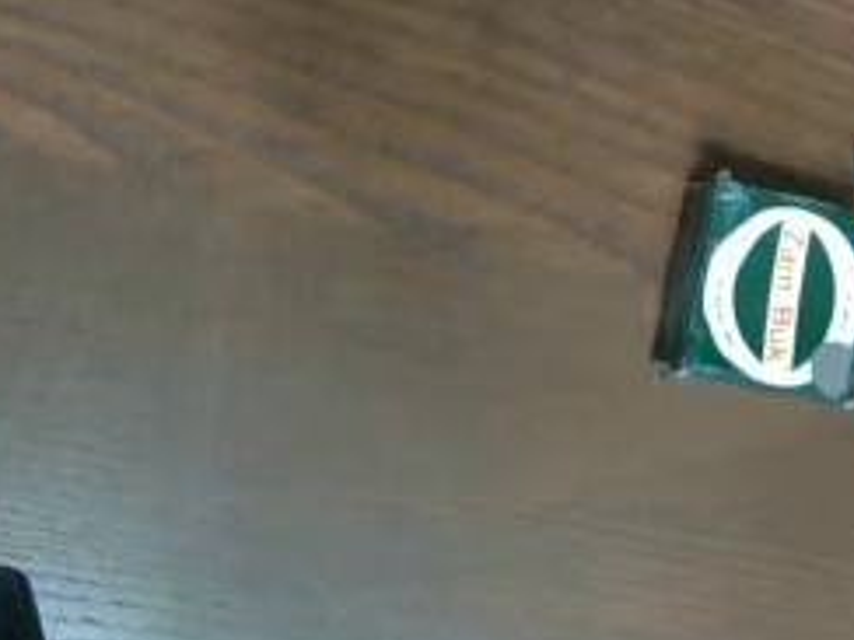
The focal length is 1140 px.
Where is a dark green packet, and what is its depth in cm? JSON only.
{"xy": [768, 285], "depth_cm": 35.7}
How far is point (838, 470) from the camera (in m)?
0.389
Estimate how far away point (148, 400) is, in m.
0.325
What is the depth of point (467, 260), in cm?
35.5
